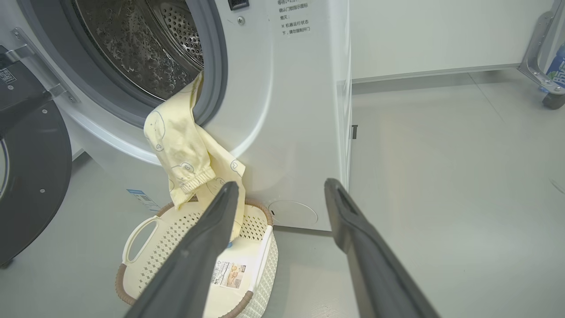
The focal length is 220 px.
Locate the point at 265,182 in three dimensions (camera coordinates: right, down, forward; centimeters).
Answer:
(-3.1, 4.8, 40.7)

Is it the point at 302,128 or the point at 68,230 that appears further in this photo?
the point at 68,230

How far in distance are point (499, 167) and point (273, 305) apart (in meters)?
0.632

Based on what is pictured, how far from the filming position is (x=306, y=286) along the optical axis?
434mm

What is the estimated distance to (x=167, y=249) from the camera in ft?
1.635

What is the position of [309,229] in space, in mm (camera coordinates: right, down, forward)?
(66, 177, 524)

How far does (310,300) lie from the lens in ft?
1.359

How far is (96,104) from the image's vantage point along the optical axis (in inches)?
16.17

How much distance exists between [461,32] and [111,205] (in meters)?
1.351

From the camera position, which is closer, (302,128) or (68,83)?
(302,128)

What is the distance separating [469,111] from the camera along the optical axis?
2.294 feet

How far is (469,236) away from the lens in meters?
0.433

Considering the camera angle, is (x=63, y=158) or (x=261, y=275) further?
(x=63, y=158)

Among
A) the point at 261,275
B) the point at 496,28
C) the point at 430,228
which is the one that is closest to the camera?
the point at 261,275

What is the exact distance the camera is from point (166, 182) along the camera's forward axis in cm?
51.0

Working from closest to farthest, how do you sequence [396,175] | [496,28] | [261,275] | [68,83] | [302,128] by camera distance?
[302,128] < [261,275] < [68,83] < [396,175] < [496,28]

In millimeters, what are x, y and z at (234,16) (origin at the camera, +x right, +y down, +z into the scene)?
(-53, -156, 239)

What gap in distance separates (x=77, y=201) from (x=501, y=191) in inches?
54.07

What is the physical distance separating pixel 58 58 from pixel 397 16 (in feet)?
2.917

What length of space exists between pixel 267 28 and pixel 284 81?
58 mm

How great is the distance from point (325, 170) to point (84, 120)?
49.7 cm

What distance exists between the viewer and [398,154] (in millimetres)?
635

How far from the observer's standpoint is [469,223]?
1.479ft
